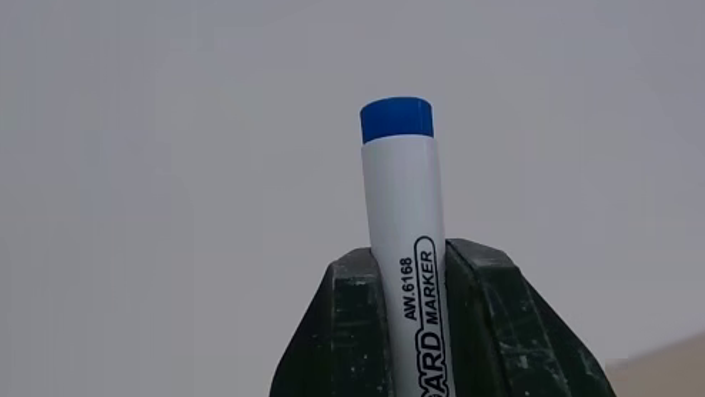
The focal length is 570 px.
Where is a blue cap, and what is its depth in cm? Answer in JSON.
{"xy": [397, 116], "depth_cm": 9.6}
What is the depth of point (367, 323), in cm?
7.2
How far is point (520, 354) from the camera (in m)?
0.064
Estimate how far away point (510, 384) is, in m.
0.061
